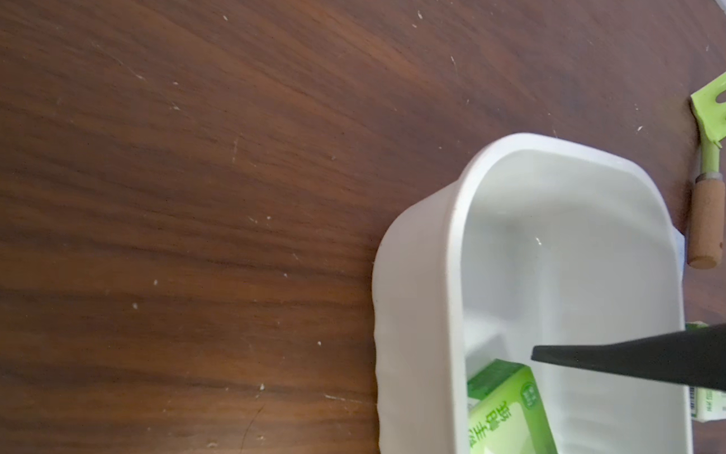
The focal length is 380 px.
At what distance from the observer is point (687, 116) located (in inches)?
16.33

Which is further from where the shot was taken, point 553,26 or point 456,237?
point 553,26

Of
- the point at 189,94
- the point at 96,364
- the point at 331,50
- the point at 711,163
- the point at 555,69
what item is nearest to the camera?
the point at 96,364

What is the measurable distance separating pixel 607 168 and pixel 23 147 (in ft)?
0.755

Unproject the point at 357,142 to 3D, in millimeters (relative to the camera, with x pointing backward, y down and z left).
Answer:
(-187, -36, 3)

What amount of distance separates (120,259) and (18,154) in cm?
4.1

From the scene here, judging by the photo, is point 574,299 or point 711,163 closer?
point 574,299

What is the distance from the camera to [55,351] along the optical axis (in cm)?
11.0

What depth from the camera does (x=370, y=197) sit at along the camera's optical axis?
0.610ft

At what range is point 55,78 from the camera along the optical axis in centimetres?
12.5

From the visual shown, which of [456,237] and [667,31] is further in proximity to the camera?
[667,31]

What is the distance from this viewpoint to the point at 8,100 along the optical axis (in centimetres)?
11.7

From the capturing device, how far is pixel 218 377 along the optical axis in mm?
135

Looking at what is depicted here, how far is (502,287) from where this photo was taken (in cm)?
22.0

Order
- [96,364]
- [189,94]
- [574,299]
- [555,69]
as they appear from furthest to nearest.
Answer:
[555,69] > [574,299] > [189,94] > [96,364]

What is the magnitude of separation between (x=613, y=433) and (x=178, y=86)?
0.914ft

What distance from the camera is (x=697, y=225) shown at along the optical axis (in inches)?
14.75

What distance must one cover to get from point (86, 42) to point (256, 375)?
0.408ft

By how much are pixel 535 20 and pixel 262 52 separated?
207 millimetres

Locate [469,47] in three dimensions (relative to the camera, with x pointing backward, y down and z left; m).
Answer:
(-0.241, -0.097, -0.062)

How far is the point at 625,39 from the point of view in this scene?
35.5 cm

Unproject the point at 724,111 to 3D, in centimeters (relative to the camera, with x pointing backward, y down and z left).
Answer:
(-42.7, -10.9, -37.3)

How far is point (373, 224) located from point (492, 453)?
110 mm
